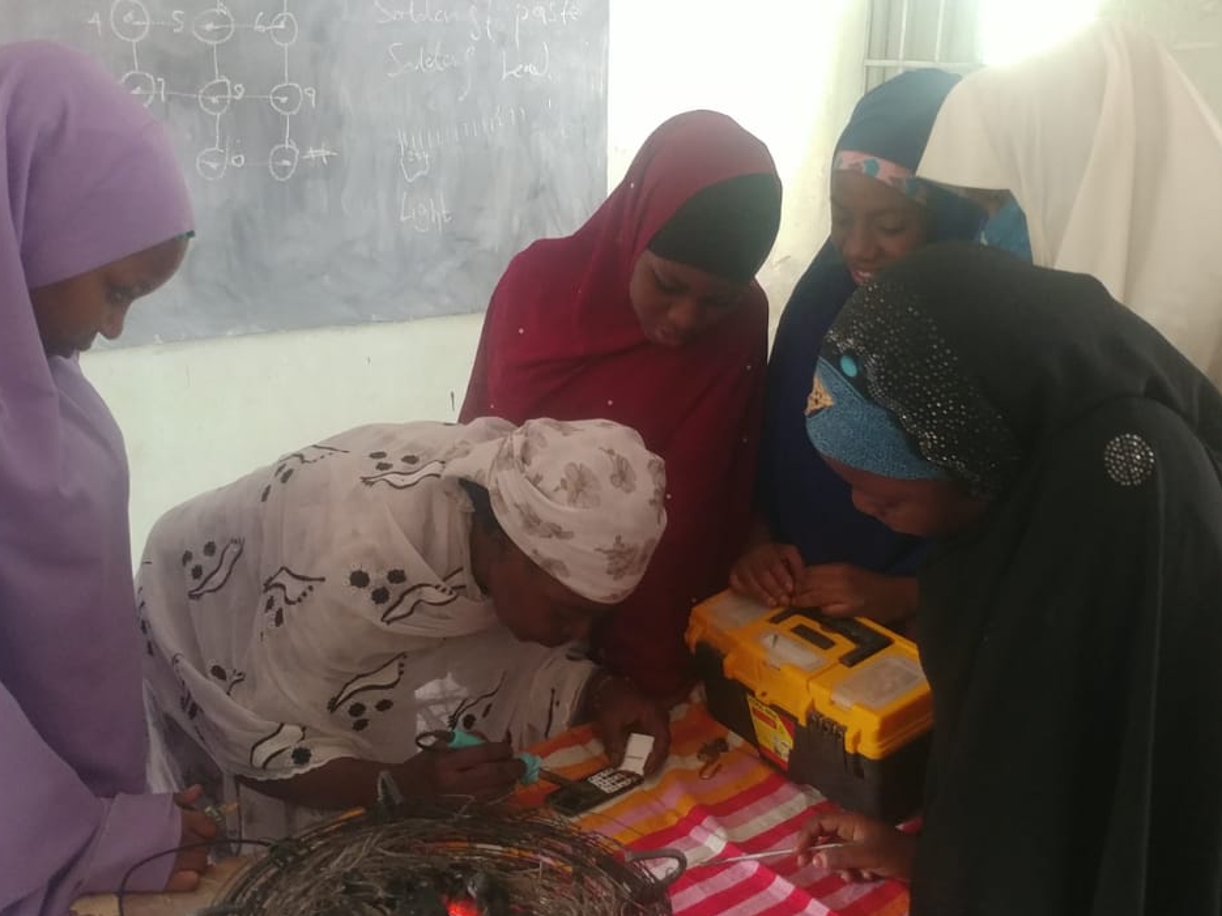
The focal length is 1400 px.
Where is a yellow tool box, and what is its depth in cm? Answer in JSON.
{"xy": [820, 698], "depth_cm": 128.2}
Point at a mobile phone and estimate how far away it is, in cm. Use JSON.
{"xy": [592, 791], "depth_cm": 132.5}
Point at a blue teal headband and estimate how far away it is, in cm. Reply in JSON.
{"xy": [860, 429], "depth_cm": 113.2}
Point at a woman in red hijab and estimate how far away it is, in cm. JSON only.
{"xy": [651, 357], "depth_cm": 174.3}
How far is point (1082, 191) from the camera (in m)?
1.418
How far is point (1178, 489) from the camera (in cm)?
101.8
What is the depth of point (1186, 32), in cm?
235.0
